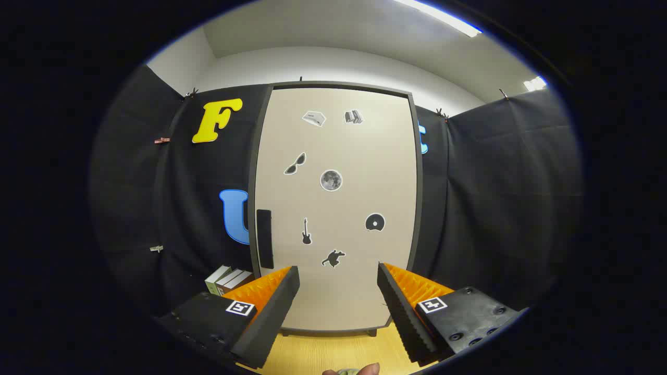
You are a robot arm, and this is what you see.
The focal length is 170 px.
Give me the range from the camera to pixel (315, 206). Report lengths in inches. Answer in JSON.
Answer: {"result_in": 13}
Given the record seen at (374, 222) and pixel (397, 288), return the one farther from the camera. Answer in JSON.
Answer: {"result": "record seen at (374, 222)"}
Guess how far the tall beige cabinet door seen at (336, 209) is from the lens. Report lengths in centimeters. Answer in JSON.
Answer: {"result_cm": 33}
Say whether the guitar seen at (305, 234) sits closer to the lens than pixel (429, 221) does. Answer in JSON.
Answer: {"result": true}
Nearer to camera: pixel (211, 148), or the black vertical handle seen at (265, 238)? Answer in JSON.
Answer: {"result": "black vertical handle seen at (265, 238)"}
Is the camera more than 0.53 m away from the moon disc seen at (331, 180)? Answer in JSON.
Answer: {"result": false}
